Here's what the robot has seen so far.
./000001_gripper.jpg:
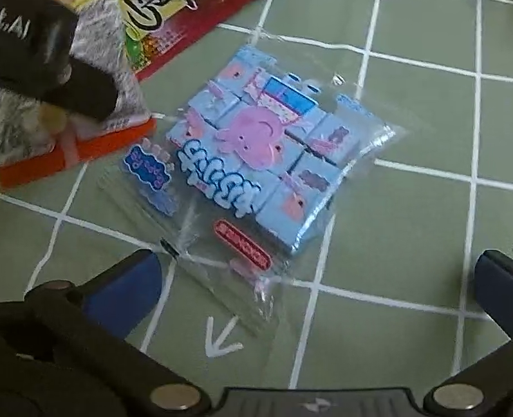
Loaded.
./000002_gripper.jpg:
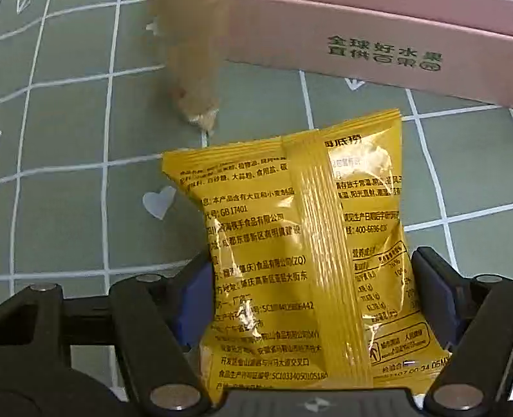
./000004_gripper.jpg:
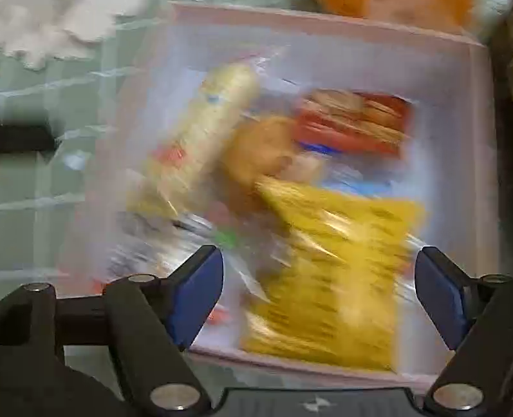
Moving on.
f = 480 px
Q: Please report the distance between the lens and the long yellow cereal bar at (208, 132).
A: 25.8 centimeters
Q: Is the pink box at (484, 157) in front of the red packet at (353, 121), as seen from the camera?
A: yep
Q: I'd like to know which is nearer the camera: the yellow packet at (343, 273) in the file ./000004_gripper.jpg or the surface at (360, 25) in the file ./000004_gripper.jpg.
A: the yellow packet at (343, 273) in the file ./000004_gripper.jpg
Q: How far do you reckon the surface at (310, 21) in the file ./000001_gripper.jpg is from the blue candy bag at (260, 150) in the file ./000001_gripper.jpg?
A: 7.6 centimeters
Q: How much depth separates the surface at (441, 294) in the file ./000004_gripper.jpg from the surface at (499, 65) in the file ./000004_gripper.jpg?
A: 15.7 centimeters
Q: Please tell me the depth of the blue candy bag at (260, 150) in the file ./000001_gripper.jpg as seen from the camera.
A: 15.4 centimeters
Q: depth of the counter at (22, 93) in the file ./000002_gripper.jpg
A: 23.4 centimeters
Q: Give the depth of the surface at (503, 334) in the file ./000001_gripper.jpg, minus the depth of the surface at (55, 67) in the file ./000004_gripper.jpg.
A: -21.1 centimeters
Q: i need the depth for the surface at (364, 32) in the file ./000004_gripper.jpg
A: 26.0 centimeters
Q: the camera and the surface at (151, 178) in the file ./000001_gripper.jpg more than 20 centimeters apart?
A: nope
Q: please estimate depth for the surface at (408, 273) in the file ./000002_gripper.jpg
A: 12.4 centimeters
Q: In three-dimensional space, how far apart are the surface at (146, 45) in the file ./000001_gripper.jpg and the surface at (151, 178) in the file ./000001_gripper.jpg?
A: 6.2 centimeters
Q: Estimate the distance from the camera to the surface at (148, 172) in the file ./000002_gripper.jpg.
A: 20.9 centimeters
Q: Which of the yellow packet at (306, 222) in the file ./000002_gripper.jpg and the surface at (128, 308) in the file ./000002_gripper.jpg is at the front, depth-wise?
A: the surface at (128, 308) in the file ./000002_gripper.jpg
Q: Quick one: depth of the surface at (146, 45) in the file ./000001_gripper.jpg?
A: 18.9 centimeters
